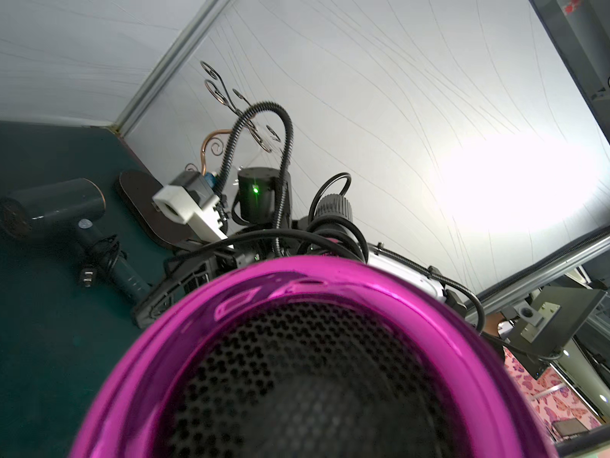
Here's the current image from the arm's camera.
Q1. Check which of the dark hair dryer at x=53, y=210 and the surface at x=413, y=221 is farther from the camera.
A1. the surface at x=413, y=221

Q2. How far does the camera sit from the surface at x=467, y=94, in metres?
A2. roughly 0.60 m

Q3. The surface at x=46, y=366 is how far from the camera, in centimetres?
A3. roughly 34 cm

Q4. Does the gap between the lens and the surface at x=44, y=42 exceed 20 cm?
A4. yes

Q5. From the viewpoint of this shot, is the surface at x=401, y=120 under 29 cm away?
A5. no

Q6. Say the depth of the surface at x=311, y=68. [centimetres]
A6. roughly 63 cm

